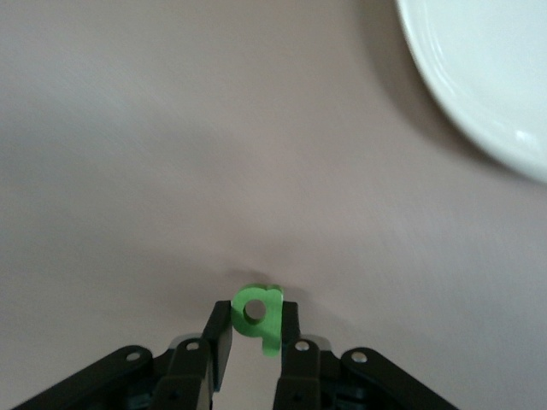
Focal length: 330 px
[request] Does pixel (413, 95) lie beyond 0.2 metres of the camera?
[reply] No
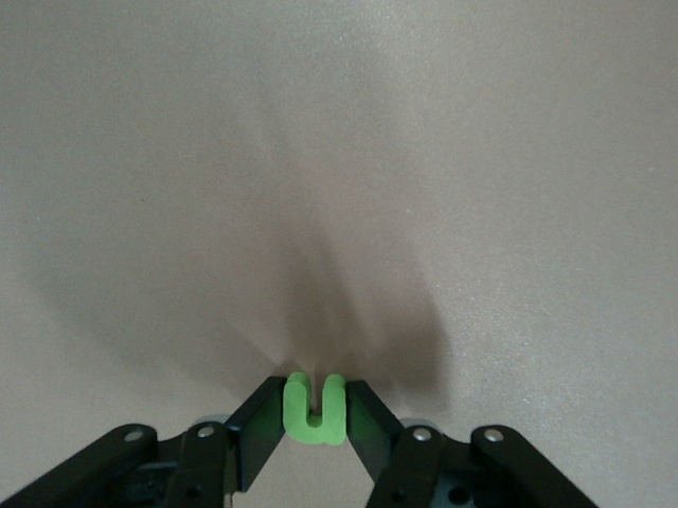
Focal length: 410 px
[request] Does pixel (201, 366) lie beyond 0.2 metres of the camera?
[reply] No
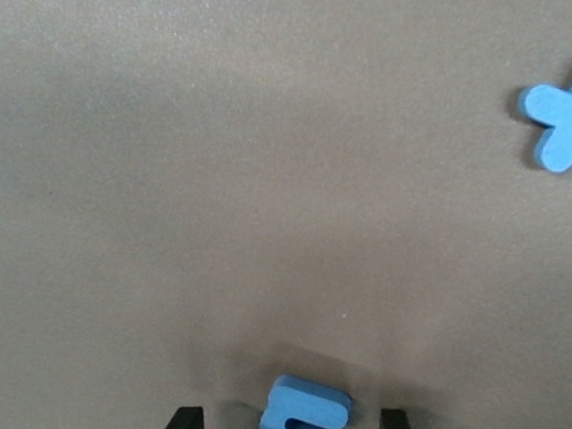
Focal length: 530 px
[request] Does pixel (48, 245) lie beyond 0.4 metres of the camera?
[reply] No
